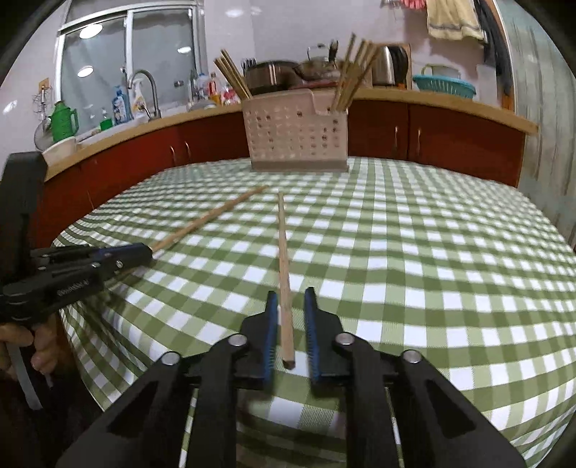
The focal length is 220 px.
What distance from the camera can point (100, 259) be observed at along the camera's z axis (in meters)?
0.120

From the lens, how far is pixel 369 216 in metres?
0.224

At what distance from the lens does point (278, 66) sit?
0.854 meters

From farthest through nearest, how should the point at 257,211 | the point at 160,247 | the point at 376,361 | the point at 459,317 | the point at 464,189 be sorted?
the point at 464,189
the point at 257,211
the point at 160,247
the point at 459,317
the point at 376,361

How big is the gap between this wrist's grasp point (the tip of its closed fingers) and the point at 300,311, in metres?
0.008

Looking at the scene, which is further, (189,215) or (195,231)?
(189,215)

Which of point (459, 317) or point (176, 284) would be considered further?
point (176, 284)

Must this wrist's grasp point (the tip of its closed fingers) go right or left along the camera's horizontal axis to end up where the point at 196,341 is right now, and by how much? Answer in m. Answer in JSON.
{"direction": "left", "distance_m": 0.056}

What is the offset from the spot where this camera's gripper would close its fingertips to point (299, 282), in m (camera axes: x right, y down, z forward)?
(0.006, -0.009, 0.023)

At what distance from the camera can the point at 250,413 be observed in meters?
0.079

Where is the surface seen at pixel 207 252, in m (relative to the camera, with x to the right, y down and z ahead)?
(-0.076, 0.009, 0.193)

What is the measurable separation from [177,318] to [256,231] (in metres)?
0.114

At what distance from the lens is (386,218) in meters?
0.217

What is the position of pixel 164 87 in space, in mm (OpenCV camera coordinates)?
(-878, -1085, 1066)

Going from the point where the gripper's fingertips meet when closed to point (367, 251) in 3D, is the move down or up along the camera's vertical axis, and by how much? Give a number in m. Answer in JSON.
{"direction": "up", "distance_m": 0.029}

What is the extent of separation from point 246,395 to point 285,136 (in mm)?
361

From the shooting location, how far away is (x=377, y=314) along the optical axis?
0.122m

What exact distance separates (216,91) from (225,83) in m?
0.074

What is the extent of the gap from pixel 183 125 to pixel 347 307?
2.913ft

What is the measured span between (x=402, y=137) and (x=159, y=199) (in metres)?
0.655

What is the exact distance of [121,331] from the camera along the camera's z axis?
0.119 m

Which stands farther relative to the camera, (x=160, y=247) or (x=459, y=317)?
(x=160, y=247)

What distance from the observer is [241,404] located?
83 mm

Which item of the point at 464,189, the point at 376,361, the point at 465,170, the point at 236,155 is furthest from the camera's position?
the point at 236,155

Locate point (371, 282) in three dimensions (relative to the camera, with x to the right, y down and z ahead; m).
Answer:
(0.056, 0.027, 0.143)

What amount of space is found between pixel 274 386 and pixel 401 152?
690mm

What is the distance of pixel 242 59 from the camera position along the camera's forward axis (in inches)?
48.44
